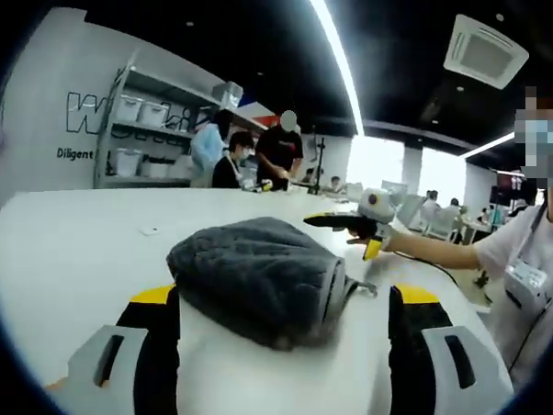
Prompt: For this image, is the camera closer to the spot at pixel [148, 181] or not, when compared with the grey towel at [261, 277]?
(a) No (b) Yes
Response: (a)

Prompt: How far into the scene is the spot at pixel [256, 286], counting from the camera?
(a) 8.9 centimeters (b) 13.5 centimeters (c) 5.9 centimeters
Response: (b)

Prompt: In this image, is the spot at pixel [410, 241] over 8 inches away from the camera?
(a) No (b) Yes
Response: (b)

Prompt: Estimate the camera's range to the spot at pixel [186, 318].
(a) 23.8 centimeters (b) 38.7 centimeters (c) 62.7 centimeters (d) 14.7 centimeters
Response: (d)

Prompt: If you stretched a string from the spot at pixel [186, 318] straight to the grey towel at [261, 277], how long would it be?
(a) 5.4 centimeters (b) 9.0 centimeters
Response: (b)

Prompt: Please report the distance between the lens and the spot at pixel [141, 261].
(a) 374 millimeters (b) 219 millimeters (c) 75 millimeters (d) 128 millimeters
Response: (b)

